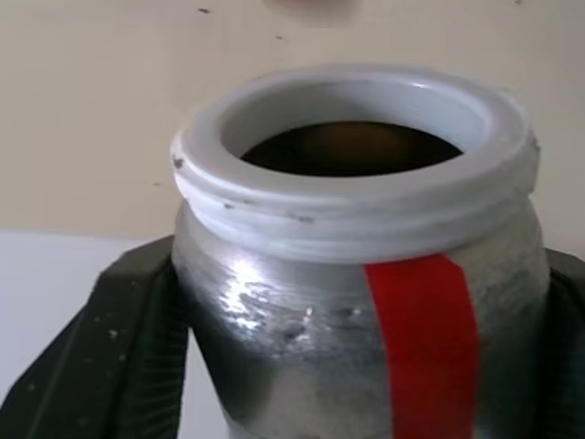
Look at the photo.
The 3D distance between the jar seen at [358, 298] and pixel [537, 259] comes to 2.5cm.
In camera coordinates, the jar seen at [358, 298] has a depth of 6.4cm.
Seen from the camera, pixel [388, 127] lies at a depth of 8.3cm.
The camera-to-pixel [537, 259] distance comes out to 7.3cm.
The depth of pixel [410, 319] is 6.4cm.
